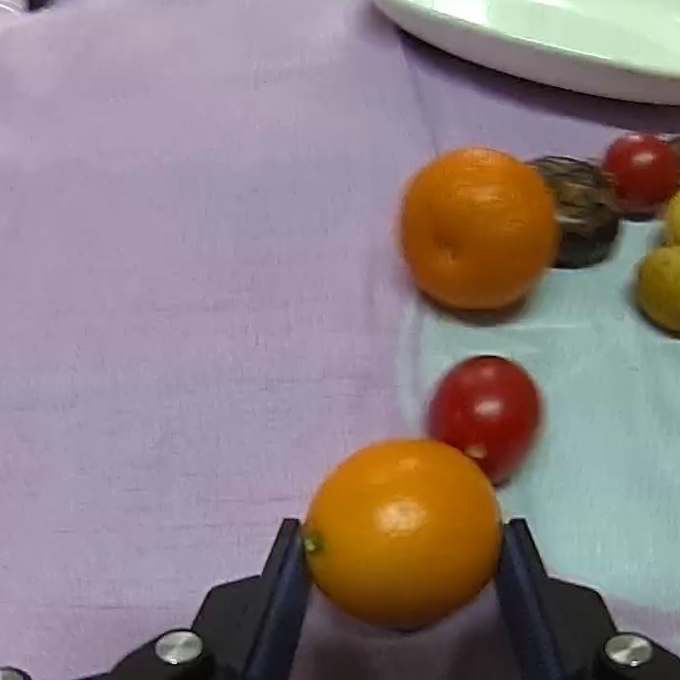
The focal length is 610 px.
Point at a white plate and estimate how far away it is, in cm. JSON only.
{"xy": [547, 13], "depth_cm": 32.5}
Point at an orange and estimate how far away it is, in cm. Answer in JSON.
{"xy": [480, 231], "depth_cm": 15.1}
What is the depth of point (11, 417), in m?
0.145
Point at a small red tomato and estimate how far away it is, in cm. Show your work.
Location: (486, 409)
Endpoints: (441, 378), (532, 442)
Size in the image = sqrt((532 - 441)^2 + (442 - 378)^2) = 111 px
Real size: about 2.4 cm
Distance = focal length * real size / size in the image = 610 * 2.4 / 111 = 13.2 cm
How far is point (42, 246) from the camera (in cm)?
18.4
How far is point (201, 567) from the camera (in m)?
0.126
